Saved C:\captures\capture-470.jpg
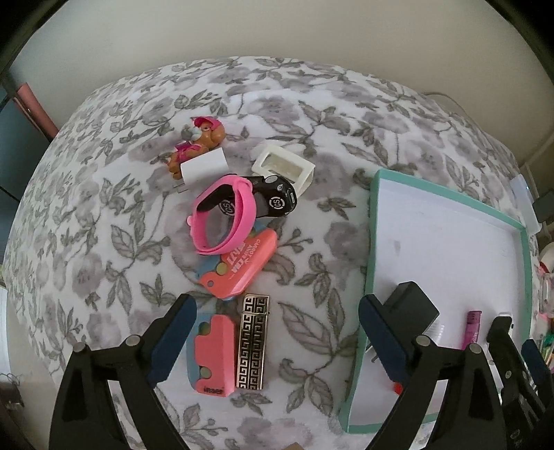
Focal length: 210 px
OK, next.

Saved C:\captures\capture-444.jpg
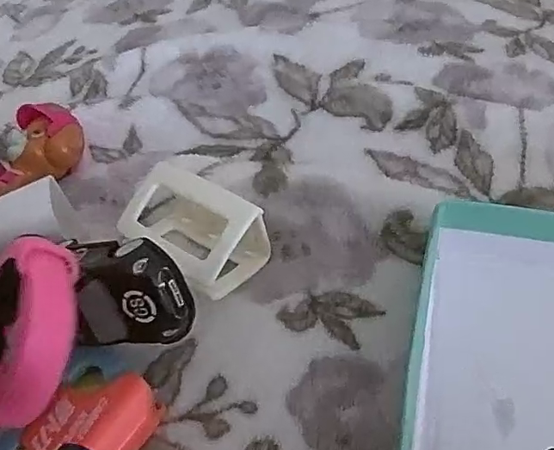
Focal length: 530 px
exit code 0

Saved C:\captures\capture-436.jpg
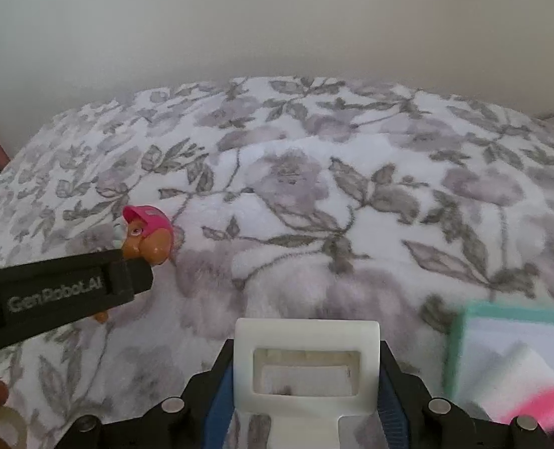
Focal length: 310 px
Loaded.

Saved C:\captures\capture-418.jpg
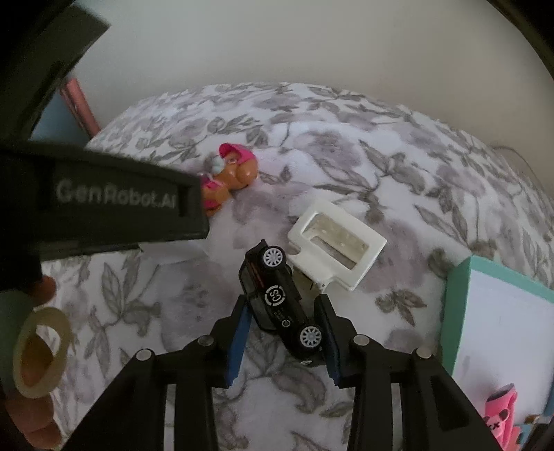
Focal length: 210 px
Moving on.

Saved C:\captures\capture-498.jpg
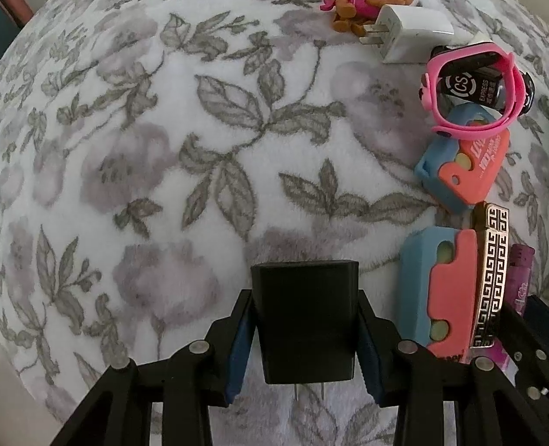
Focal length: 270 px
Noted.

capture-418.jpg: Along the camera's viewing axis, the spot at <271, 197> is 16.8 centimeters out.
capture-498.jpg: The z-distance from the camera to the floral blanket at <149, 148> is 14.3 centimeters.
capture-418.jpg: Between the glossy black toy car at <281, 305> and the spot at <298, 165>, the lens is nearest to the glossy black toy car at <281, 305>.
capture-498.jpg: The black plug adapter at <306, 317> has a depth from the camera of 9.7 centimeters.
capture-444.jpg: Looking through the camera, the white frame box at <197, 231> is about 19.3 centimeters away.
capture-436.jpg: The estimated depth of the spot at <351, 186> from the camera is 22.2 centimeters.
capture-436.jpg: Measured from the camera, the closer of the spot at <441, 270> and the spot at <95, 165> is the spot at <441, 270>.
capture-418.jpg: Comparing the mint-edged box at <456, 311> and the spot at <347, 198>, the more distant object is the spot at <347, 198>.
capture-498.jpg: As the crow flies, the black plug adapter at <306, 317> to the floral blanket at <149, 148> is 12.7 centimeters.
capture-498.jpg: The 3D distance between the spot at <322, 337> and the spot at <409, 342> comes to 3.6 centimeters.
